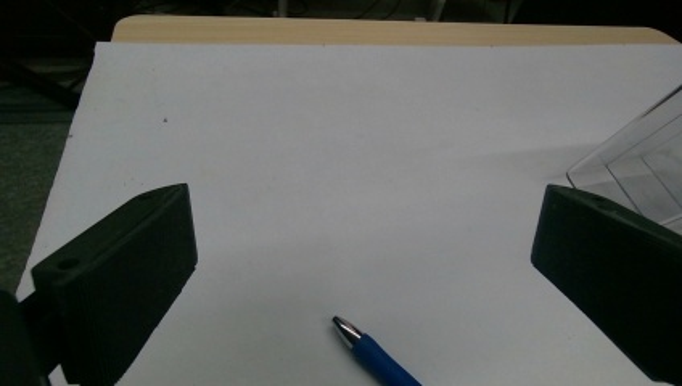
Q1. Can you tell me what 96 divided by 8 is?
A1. 96 divided by 8 is 12.

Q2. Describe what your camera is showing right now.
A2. Two black gripper fingers are open over a white-covered table, with a blue pen at the bottom and part of a clear plastic container on the right.

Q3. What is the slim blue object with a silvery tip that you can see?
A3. It is a pen.

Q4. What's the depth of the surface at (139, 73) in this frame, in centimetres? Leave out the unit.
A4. 28.5

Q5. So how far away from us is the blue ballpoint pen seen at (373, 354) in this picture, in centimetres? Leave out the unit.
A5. 16.6

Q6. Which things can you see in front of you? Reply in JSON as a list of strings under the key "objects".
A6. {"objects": ["pen", "white sheet on the table", "wooden table", "clear plastic container", "black gripper fingers"]}

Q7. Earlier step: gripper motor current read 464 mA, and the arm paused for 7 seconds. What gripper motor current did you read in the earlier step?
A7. The gripper motor current was 464 mA.

